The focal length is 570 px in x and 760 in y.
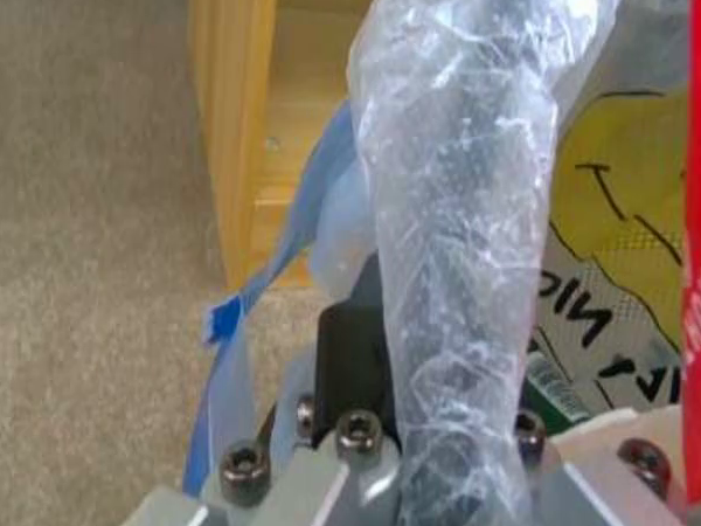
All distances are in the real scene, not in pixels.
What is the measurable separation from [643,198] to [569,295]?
0.164ft

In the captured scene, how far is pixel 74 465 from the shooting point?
1.490ft

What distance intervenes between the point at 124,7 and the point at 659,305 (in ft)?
2.634

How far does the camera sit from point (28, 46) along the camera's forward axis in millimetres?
745

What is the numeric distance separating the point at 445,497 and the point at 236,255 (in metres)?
0.494

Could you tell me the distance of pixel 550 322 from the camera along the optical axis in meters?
0.277

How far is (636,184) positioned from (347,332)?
0.159 meters

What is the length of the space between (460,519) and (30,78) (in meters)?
0.761

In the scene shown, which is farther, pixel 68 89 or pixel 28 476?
pixel 68 89

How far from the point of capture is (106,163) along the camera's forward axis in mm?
656

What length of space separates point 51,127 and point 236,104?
286 millimetres

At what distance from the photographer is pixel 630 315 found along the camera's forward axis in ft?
0.860

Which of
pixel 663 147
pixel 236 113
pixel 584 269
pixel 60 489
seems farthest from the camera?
pixel 236 113

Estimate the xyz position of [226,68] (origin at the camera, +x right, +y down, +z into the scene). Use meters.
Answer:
(-0.117, -0.139, 0.557)

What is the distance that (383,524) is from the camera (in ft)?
0.317

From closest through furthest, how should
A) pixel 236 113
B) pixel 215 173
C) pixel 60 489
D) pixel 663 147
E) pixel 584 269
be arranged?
1. pixel 663 147
2. pixel 584 269
3. pixel 60 489
4. pixel 236 113
5. pixel 215 173

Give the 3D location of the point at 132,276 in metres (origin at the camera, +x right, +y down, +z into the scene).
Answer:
(-0.215, 0.010, 0.575)

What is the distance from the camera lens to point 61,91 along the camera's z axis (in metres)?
0.710

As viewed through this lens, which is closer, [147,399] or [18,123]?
[147,399]

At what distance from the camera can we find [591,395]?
290 mm

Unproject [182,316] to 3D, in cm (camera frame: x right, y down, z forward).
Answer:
(-16.1, 3.9, 56.1)

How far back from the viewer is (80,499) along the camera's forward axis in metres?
0.439

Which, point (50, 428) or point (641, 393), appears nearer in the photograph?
point (641, 393)
